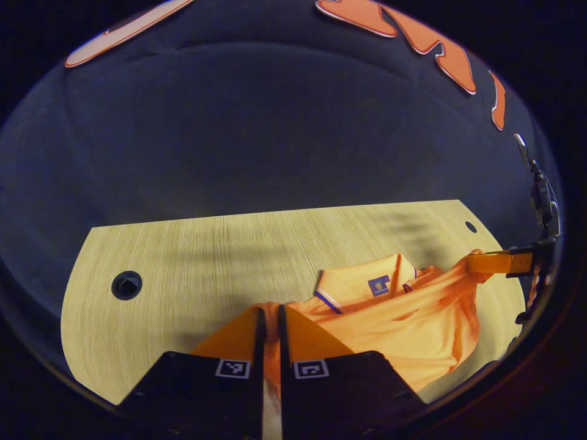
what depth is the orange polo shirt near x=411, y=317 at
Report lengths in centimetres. 20.2 cm, roughly.
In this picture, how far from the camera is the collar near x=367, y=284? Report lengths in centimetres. The camera is 25.6 cm from the collar near x=367, y=284.
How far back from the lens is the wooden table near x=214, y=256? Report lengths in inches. Roughly 10.5 in from the viewpoint.
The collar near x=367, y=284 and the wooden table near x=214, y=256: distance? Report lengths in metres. It's about 0.229 m.
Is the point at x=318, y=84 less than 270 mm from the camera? Yes.
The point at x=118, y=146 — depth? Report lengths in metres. Roughly 0.166 m.
